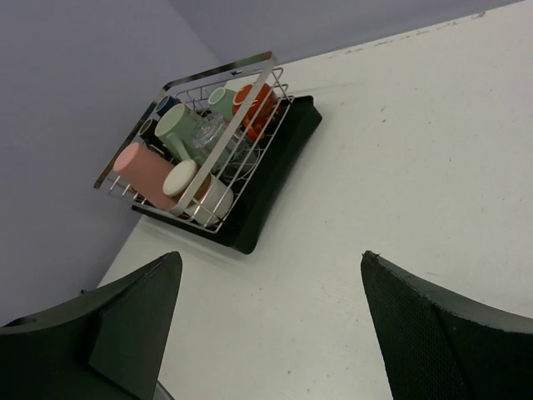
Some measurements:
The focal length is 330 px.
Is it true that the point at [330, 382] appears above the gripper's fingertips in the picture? No.
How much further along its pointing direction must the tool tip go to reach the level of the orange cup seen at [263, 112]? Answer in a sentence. Along the gripper's pointing direction, the orange cup seen at [263, 112] lies ahead of the fingertips by 37.9 cm.
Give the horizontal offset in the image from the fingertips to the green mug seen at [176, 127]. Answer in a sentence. The lateral move that lines the hand up with the green mug seen at [176, 127] is 15.6 cm left.
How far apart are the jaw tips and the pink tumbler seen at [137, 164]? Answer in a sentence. Distance from the claw tips to the pink tumbler seen at [137, 164] is estimated at 43.3 cm.
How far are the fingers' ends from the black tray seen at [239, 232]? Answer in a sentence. The black tray seen at [239, 232] sits 34.6 cm from the gripper's fingertips.
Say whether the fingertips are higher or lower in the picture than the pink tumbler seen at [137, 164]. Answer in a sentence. The fingertips are lower in the picture.
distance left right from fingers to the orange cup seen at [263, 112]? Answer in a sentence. The side-to-side move that centers the gripper on the orange cup seen at [263, 112] is 1.5 cm left.
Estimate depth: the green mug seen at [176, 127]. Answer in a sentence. The distance between the lens and the green mug seen at [176, 127] is 53.4 cm.
